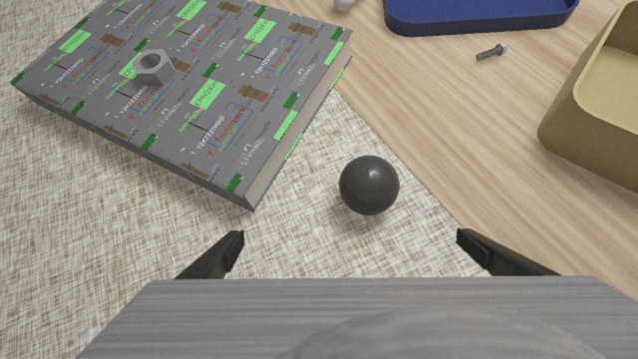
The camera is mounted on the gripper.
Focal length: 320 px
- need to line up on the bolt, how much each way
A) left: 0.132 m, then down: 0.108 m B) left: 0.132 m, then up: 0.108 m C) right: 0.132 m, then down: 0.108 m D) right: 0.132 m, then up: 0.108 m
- D
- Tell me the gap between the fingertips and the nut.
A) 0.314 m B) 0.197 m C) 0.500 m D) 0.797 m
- B
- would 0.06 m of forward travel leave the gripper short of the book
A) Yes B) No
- A
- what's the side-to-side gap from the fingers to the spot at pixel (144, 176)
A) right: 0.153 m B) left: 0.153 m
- B
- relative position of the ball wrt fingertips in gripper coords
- Right: 0.015 m, then up: 0.017 m, then forward: 0.037 m
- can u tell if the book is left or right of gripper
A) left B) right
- A
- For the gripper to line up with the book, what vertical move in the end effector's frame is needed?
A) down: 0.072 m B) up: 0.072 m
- B
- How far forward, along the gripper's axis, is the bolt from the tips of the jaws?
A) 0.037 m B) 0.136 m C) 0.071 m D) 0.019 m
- B
